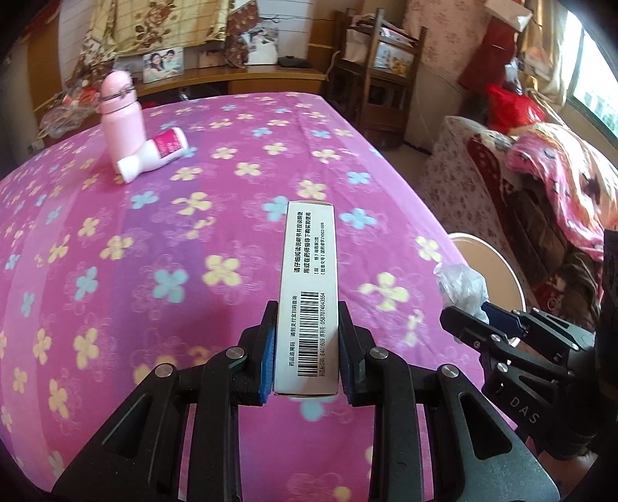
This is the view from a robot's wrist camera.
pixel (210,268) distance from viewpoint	209 mm
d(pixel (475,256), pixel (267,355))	537 mm
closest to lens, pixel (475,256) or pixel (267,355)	pixel (267,355)
